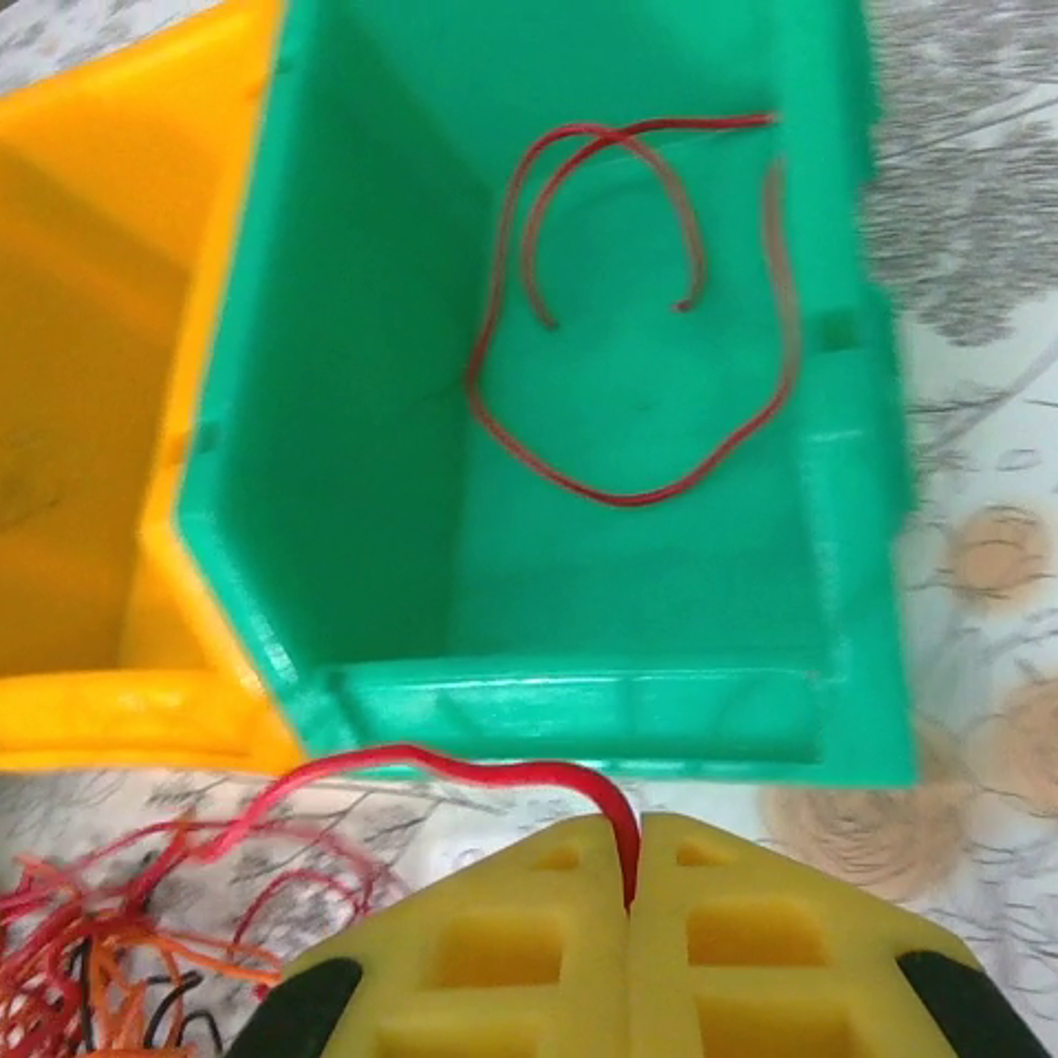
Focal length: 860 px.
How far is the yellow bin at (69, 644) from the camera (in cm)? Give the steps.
Real span ~ 17.9 cm
Opposite edges: (83, 69), (103, 763)
Span in pixels = sqrt((103 - 83)**2 + (763 - 69)**2) = 694 px
Depth = focal length * real span / span in pixels = 860 * 17.9 / 694 = 22.2 cm
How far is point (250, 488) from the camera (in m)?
0.157
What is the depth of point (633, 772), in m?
0.155
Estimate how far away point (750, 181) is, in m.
0.220
